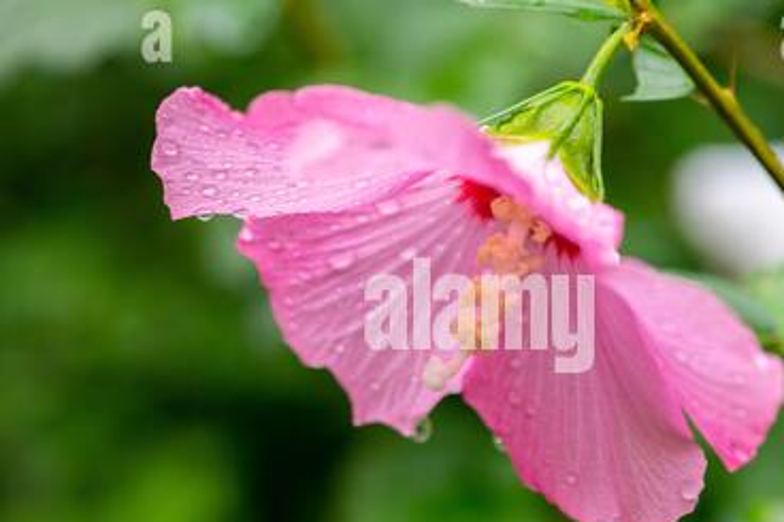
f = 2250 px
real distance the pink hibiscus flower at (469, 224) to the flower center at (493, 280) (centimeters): 2.1
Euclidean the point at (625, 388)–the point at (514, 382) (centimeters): 1.8
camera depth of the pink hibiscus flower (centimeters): 31.7
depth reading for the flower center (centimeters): 29.8
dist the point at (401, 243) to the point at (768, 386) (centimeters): 6.5
